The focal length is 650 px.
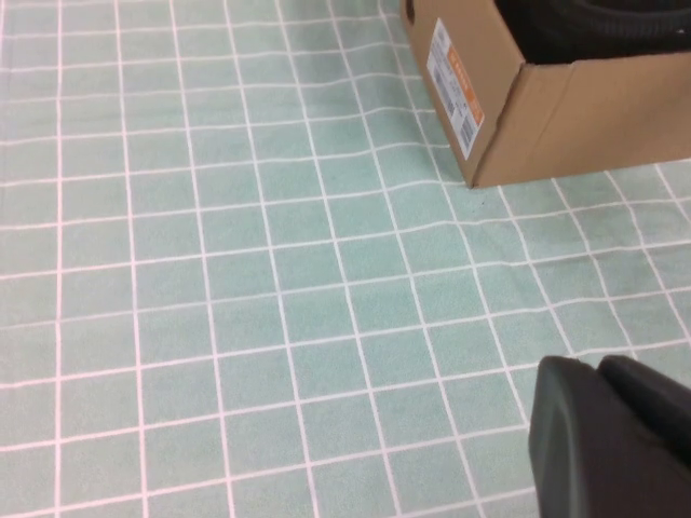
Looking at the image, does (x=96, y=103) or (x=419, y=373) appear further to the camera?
(x=96, y=103)

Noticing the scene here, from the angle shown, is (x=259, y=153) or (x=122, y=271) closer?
(x=122, y=271)

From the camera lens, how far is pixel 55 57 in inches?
20.87

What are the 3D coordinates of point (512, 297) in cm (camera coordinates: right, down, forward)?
(11.8, 2.0, 45.2)

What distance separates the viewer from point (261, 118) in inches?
20.34

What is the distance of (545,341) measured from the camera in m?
0.436

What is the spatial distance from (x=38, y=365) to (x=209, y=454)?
4.73 inches

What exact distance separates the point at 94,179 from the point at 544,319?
0.332 metres

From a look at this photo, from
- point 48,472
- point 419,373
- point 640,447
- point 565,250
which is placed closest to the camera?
point 640,447

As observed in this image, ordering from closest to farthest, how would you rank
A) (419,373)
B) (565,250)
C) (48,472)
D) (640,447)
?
(640,447) → (48,472) → (419,373) → (565,250)

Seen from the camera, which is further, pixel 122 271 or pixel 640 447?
pixel 122 271

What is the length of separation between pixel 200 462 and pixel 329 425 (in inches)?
3.07

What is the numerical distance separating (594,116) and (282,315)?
25.3 centimetres

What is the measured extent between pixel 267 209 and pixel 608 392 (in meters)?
0.388

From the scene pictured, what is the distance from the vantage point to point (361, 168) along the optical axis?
0.499 m

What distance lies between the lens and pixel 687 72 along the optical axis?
1.429 feet

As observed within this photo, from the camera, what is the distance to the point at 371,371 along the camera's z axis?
41.5 cm

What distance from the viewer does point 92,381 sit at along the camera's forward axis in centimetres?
39.7

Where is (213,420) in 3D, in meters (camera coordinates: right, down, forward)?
(-0.077, 0.091, 0.391)

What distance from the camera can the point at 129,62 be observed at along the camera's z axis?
53.5 cm

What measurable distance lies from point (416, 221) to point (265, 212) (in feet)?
0.362

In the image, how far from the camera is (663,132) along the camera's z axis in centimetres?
49.1

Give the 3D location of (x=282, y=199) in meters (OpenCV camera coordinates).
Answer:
(-0.043, -0.051, 0.478)
